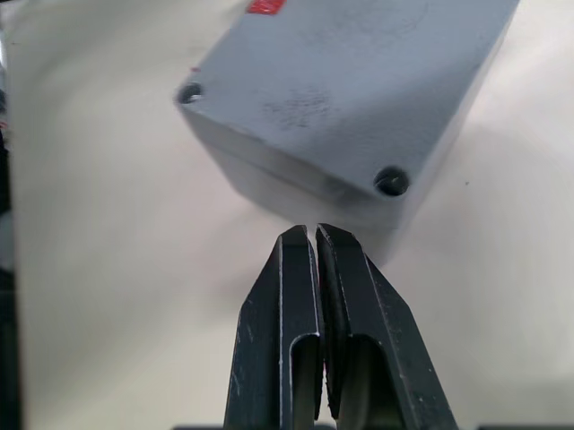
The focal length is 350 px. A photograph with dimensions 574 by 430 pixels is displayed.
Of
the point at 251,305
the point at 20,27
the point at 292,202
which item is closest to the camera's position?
the point at 251,305

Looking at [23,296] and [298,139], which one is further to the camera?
[23,296]

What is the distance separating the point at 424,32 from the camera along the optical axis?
95 millimetres

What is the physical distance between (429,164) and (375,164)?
0.013m

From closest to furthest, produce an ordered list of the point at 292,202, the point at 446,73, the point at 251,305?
1. the point at 251,305
2. the point at 446,73
3. the point at 292,202

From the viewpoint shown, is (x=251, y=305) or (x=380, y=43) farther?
(x=380, y=43)

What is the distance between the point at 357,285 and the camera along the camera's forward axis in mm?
72

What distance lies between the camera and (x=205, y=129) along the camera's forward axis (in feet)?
0.326

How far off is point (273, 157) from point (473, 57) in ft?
0.191

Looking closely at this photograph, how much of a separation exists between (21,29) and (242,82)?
0.777ft

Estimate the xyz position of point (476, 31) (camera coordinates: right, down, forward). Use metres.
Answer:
(0.052, -0.049, 0.094)

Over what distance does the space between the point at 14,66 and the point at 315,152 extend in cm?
24.1

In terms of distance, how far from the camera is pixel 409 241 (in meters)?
0.128

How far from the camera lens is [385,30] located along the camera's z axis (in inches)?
3.81

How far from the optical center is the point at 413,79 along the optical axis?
0.090 metres

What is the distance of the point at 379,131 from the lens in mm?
85

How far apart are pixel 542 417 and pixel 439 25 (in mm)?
117

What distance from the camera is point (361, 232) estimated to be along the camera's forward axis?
102 millimetres

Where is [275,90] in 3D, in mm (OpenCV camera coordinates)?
(-2, -32, 91)

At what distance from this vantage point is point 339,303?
0.068 m

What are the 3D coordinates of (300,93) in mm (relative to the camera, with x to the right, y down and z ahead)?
(4, -31, 90)

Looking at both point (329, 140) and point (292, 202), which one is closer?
point (329, 140)
